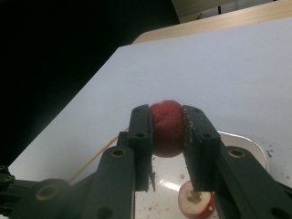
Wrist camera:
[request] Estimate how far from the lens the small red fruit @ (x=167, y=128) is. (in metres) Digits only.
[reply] 0.094
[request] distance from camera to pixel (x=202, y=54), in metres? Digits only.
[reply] 0.334
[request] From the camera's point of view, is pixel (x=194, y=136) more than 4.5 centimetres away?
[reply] yes
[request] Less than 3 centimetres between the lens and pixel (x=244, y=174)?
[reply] no
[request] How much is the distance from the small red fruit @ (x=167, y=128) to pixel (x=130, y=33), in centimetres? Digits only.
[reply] 117.9
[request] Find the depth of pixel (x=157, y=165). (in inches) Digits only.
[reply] 9.0
